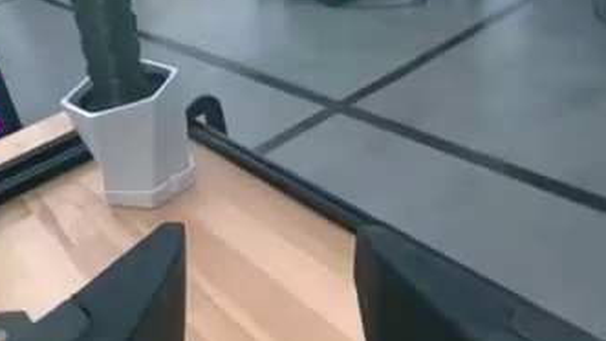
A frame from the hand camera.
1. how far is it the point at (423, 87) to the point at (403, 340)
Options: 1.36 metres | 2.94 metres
2.94 metres
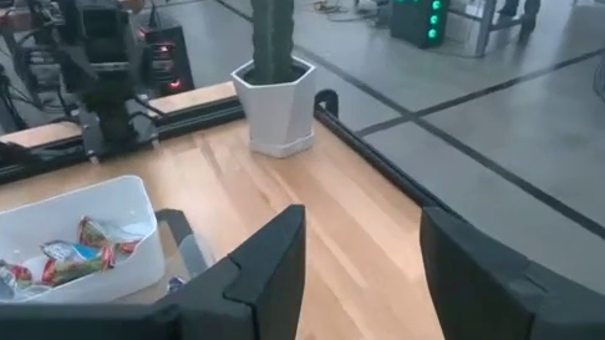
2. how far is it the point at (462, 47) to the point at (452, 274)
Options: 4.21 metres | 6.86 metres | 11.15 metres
4.21 metres
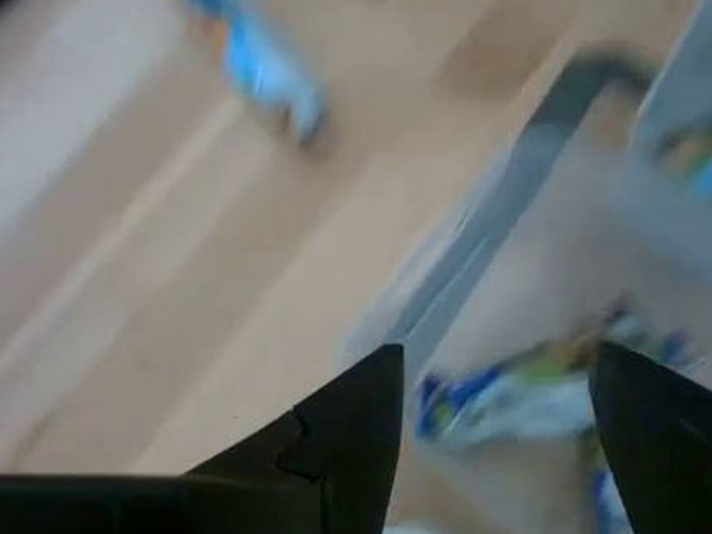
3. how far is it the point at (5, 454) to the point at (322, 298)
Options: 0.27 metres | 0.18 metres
0.18 metres
